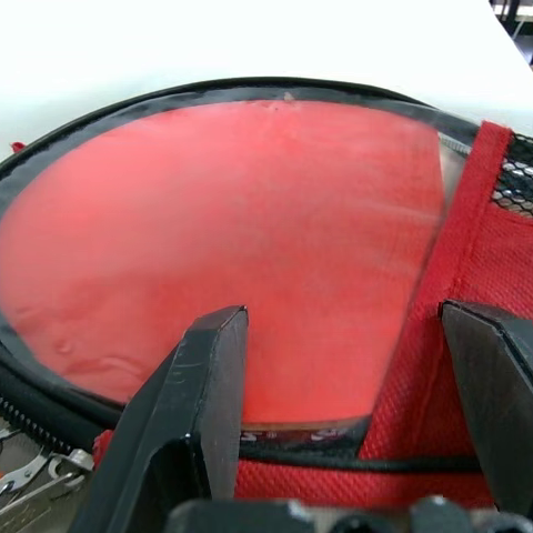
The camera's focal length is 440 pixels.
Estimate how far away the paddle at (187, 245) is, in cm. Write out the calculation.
Real span ≈ 13.0 cm
Opposite edges: (3, 216), (416, 283)
Span in the image = √((416 − 3)² + (283 − 216)²) = 418 px
Depth = focal length × real span / span in the image = 440 × 13.0 / 418 = 13.7 cm
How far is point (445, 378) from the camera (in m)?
0.098
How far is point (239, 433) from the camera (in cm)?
8.6
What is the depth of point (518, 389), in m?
0.069
